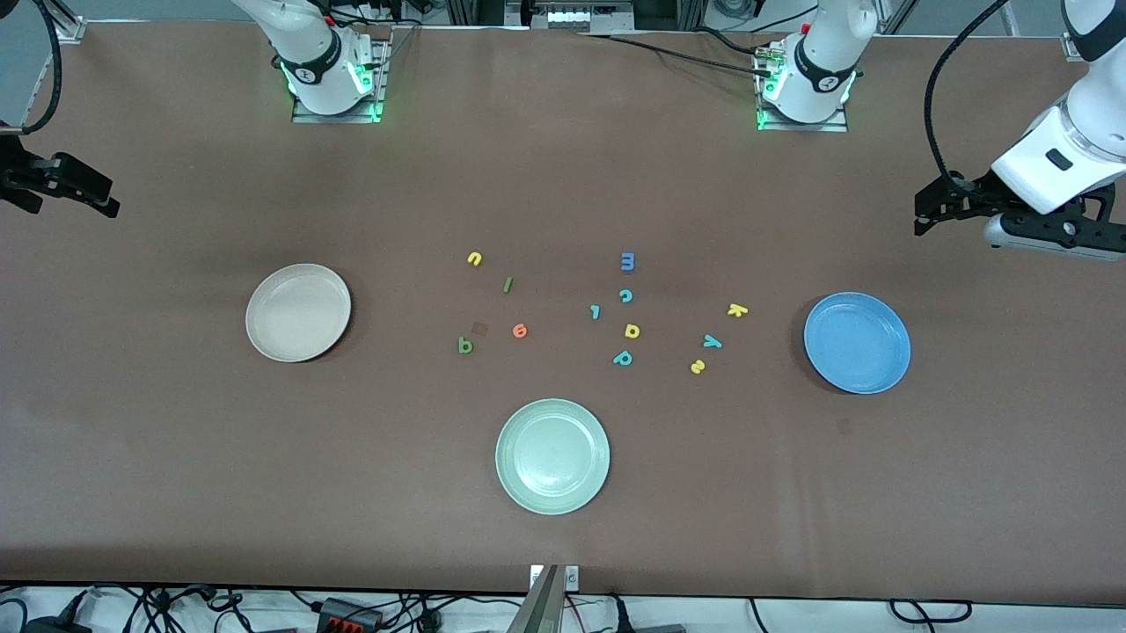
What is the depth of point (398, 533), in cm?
99.0
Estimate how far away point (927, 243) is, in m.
1.17
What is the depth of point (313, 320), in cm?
110.9
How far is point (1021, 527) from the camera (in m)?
0.99
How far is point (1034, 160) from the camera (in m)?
0.50
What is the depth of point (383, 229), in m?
1.18
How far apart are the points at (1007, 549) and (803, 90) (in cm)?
93.2
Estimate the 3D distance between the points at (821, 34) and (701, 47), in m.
0.32
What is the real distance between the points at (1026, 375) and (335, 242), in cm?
135.7
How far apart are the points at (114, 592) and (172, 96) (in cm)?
101.4
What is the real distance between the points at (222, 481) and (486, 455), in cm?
46.8
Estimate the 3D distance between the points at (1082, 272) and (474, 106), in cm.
129.6
